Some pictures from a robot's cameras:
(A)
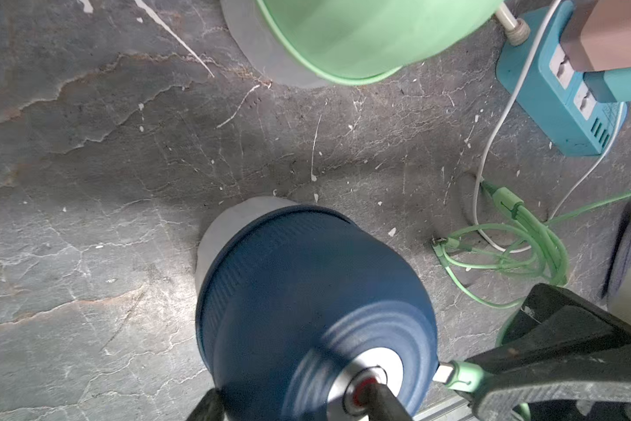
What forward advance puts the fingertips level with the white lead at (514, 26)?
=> Measured along the approach axis, the fingertips are short of the white lead at (514, 26) by 19.9 centimeters.
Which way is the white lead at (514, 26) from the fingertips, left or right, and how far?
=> Measured left/right from the fingertips, the white lead at (514, 26) sits 16.3 centimeters right.
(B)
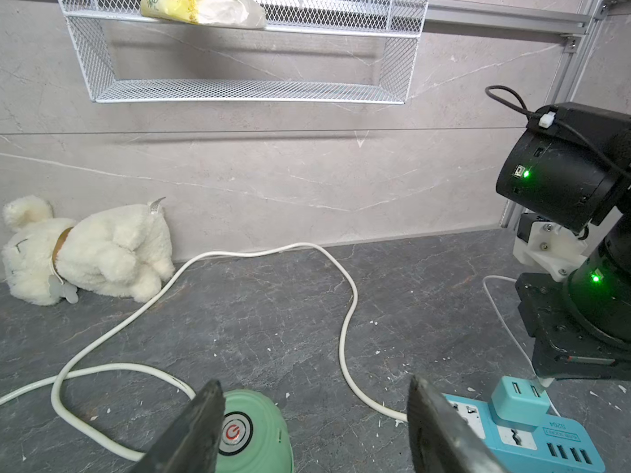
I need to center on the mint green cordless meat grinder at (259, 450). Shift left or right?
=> Compared with the jaws, the mint green cordless meat grinder at (259, 450) is off to the left.
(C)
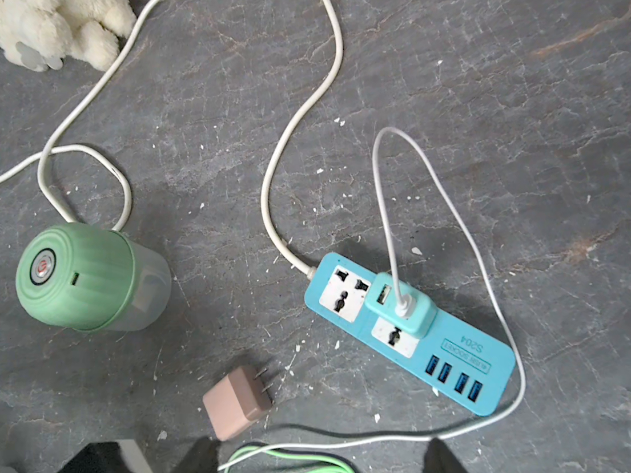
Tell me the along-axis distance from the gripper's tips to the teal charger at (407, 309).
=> Counting only the direction the gripper points, the teal charger at (407, 309) is ahead of the jaw tips by 12.6 centimeters.
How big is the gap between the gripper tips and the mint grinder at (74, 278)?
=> The mint grinder at (74, 278) lies roughly 28.6 centimeters from the fingertips.
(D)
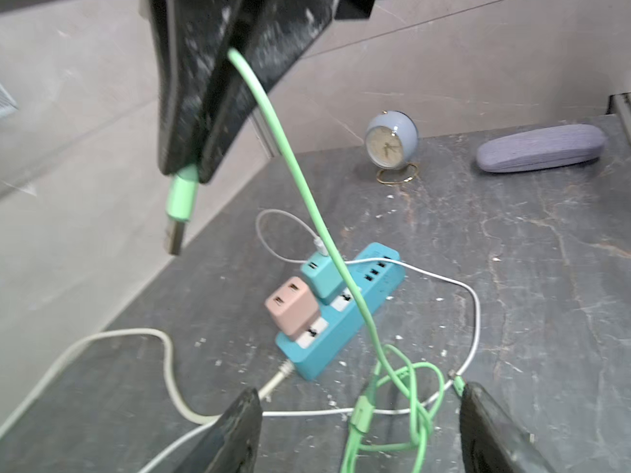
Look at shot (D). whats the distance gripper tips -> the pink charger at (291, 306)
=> The pink charger at (291, 306) is located 22.5 centimeters from the end effector's fingertips.
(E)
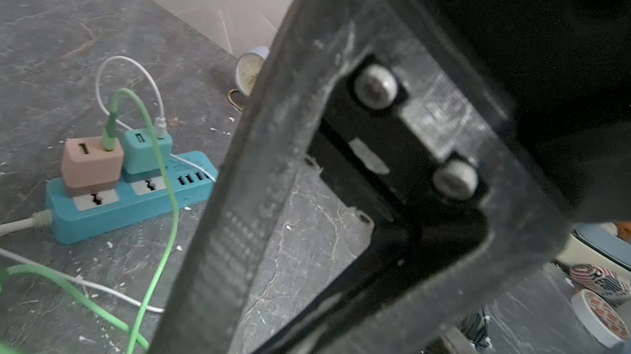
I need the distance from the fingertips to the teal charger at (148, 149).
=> The straight-line distance between the gripper tips and the teal charger at (148, 149) is 28.9 centimeters.
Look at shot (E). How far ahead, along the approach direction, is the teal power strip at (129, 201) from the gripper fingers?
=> The along-axis distance from the fingertips to the teal power strip at (129, 201) works out to 20.7 centimeters.
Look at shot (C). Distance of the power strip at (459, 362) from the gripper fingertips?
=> The gap from the gripper tips to the power strip at (459, 362) is around 20.0 centimeters.
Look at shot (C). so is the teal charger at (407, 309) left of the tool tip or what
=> No
